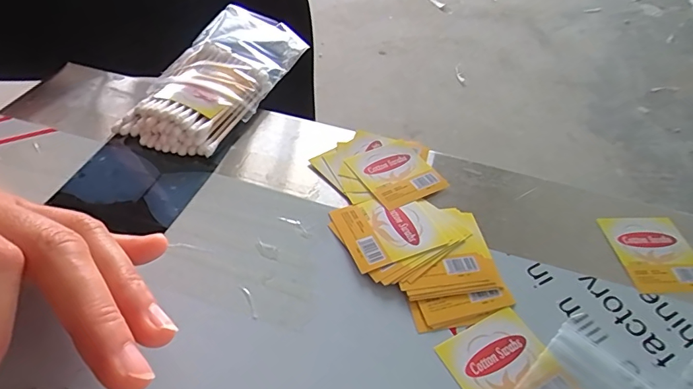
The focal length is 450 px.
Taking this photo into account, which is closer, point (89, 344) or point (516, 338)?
point (89, 344)

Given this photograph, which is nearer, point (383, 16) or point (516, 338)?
point (516, 338)

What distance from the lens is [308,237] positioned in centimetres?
20.9

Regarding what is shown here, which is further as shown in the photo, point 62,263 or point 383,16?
point 383,16

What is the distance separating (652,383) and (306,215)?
15.5 centimetres

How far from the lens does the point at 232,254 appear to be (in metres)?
0.199

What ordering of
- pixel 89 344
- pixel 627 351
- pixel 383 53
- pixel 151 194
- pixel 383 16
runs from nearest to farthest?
pixel 89 344, pixel 627 351, pixel 151 194, pixel 383 53, pixel 383 16

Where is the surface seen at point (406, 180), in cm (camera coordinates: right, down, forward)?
(3.1, -0.7, 23.6)

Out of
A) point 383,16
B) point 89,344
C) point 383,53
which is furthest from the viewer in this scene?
point 383,16

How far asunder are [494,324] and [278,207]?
111 mm

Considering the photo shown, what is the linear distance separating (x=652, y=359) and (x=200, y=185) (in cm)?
21.1

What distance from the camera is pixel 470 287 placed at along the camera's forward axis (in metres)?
0.194

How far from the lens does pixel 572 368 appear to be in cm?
17.2

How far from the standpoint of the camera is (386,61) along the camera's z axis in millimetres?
1183

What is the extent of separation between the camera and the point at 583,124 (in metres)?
1.044

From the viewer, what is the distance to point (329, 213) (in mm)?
219

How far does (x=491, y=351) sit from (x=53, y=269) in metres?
0.155

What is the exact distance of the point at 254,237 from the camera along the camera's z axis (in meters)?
0.206

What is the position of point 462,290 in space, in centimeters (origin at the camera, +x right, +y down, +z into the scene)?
(5.0, 4.1, 19.3)

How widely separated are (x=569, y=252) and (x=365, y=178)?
0.376ft

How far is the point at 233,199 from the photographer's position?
0.223m

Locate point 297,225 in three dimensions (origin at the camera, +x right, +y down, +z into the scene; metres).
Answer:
(-0.023, 0.015, 0.213)

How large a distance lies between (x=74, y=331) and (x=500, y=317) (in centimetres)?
15.3
